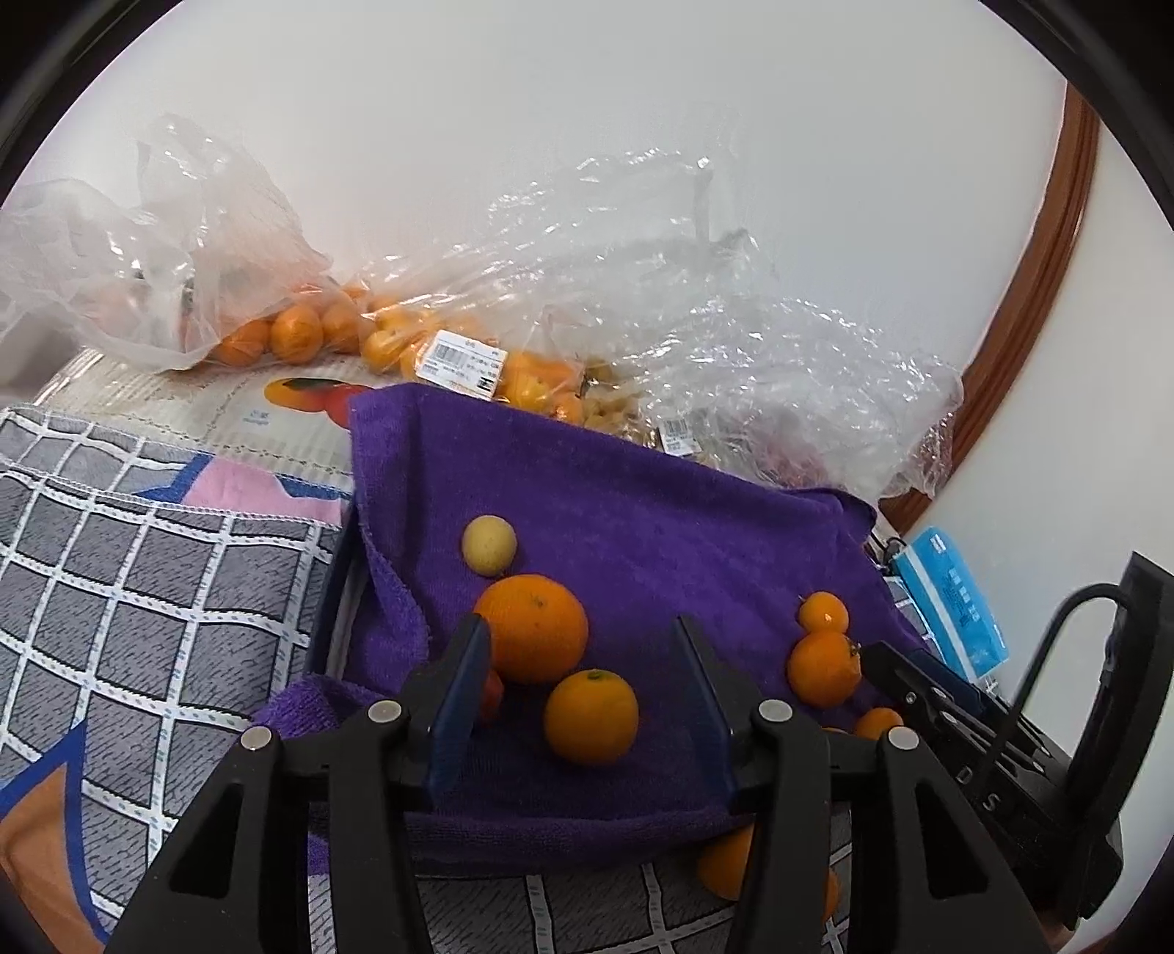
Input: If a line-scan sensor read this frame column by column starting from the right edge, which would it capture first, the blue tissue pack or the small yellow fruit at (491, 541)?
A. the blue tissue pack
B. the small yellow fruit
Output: A. the blue tissue pack
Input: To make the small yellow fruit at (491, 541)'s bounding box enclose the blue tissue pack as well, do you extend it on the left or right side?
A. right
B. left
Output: A. right
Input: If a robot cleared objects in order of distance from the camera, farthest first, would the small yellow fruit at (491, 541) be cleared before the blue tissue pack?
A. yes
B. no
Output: B. no
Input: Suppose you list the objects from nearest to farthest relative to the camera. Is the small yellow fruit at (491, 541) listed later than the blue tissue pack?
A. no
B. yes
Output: A. no
